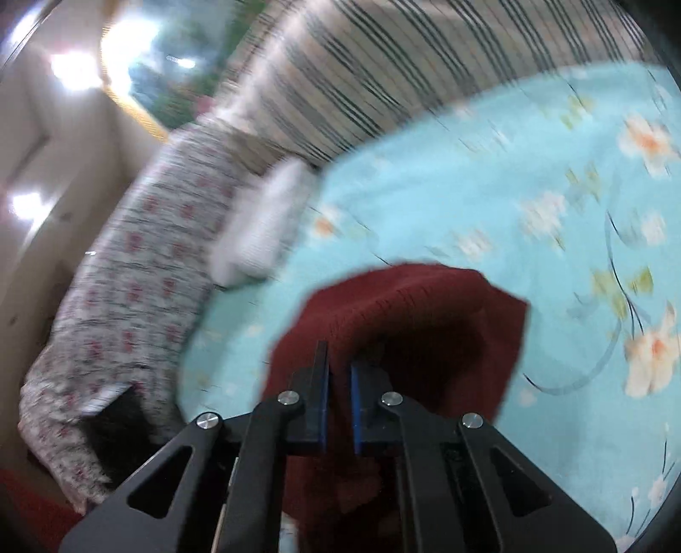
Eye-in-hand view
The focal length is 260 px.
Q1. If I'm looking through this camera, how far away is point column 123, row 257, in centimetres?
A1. 49.0 centimetres

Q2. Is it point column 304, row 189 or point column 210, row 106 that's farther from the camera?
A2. point column 210, row 106

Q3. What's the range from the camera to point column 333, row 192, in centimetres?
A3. 56.0 centimetres

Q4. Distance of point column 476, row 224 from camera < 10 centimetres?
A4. no

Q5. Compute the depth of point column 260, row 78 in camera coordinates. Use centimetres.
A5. 47.6 centimetres

